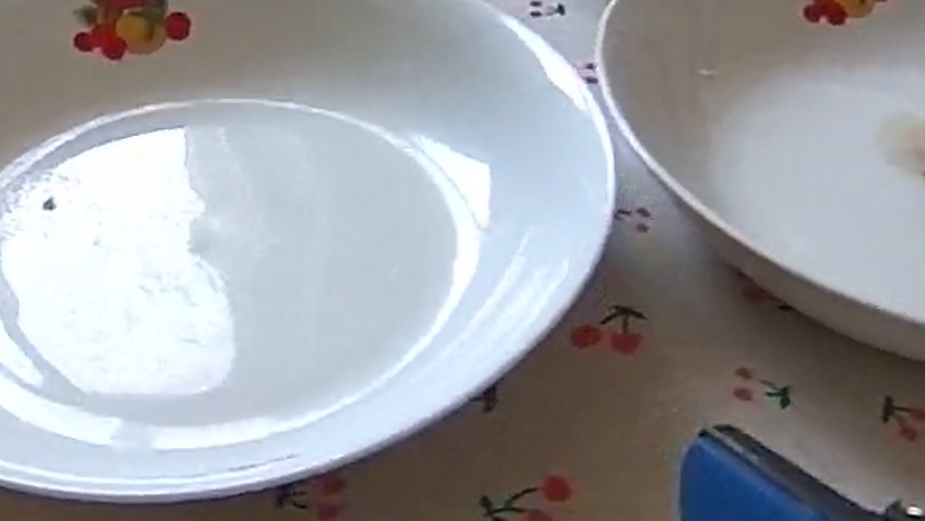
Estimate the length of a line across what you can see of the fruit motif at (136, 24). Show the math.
Real size ≈ 3.0 cm
Edges: (78, 24), (191, 24)
Size in pixels = 191 - 78 = 113 px
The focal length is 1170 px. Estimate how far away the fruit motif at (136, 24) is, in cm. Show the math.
Depth = focal length × real size / size in pixels = 1170 × 3.0 / 113 = 31.1 cm
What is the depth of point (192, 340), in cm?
23.5
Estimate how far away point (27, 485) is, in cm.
17.3
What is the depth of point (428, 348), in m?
0.226
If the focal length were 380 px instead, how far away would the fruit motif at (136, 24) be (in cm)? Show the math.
Depth = focal length × real size / size in pixels = 380 × 3.0 / 113 = 10.1 cm
